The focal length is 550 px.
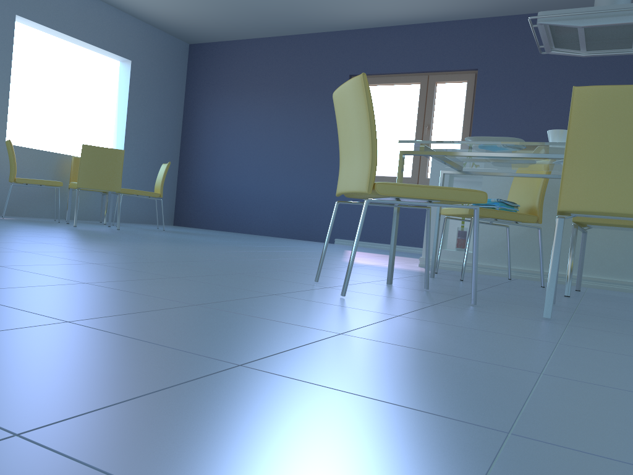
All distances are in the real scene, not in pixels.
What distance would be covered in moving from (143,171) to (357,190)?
5.79 meters

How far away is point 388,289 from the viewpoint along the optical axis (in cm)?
208

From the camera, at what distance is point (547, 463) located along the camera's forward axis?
564mm

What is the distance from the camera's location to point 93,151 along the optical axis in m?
4.64

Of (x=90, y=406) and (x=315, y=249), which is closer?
(x=90, y=406)

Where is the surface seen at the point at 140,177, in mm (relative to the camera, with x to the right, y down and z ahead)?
(-2245, -767, 6974)

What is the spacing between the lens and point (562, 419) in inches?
28.0

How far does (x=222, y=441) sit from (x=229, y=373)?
24 cm

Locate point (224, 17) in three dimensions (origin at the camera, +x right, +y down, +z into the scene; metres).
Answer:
(-1.06, -2.56, 6.36)

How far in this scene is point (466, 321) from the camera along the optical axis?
1.46 metres

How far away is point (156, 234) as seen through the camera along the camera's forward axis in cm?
470

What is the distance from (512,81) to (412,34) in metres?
1.25

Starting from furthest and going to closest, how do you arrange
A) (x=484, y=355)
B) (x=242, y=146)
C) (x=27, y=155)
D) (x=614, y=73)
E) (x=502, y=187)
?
(x=242, y=146)
(x=27, y=155)
(x=614, y=73)
(x=502, y=187)
(x=484, y=355)

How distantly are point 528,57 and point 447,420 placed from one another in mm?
5548

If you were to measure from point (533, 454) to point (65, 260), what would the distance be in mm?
1832

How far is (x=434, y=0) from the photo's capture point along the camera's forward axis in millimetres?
5377

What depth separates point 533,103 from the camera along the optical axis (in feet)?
17.8

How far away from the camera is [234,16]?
6309mm

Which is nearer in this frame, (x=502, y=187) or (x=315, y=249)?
(x=502, y=187)

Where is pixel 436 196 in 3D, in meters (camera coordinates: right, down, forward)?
(0.38, -0.13, 1.76)

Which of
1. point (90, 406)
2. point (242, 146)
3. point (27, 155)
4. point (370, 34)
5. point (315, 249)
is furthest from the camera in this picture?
point (242, 146)

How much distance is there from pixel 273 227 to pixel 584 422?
6.19 metres

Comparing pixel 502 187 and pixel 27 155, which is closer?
pixel 502 187
